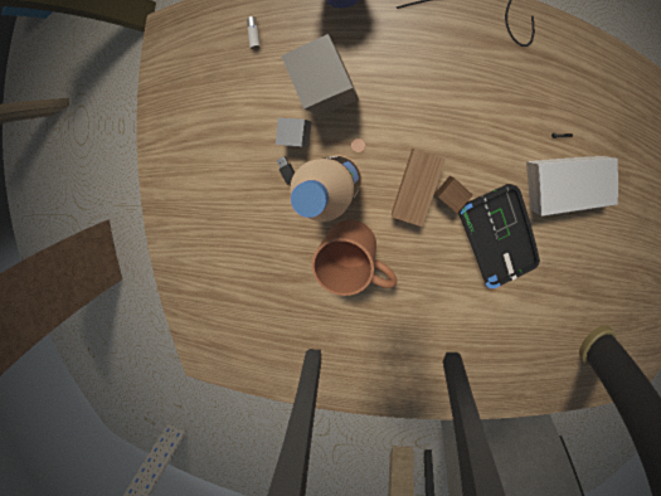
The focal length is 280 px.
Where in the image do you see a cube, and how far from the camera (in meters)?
[293, 132], 0.325 meters

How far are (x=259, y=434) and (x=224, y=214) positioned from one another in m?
2.410

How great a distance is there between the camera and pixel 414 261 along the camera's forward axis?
388 mm

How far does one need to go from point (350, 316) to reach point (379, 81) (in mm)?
345

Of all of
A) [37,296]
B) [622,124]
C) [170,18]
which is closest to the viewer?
[622,124]

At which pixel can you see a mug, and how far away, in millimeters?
(349, 259), 402 millimeters

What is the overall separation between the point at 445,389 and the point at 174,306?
1.835 ft

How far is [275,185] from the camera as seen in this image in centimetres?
38.8

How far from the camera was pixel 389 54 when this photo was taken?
29.8 centimetres

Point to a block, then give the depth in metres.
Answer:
(417, 186), 0.323 metres

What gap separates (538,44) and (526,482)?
1.509 metres

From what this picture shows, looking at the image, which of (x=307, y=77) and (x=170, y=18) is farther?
(x=170, y=18)

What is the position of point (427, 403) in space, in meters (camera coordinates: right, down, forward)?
(0.188, 0.310, 0.484)

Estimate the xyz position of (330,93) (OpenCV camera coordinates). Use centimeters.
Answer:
(-0.3, -15.7, 26.2)

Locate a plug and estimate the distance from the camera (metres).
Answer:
(286, 170), 0.368 metres

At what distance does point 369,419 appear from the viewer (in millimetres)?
1734

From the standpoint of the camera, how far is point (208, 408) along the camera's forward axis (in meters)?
2.084

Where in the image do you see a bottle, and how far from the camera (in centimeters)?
(333, 181), 24.9 centimeters

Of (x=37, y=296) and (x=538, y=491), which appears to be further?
(x=37, y=296)

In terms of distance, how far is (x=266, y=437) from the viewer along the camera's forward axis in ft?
6.811

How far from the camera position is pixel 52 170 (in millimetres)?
1568

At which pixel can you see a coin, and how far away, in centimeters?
(358,145), 34.7 centimeters

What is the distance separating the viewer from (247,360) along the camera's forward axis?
1.721ft
